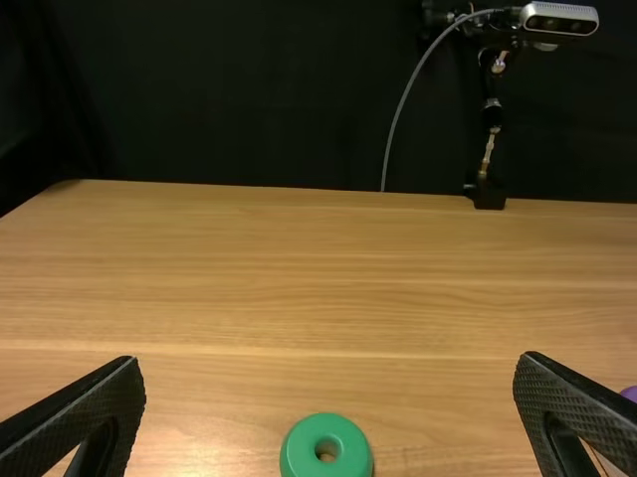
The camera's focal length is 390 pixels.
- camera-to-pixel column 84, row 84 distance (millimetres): 636
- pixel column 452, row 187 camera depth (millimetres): 729
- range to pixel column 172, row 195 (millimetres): 584
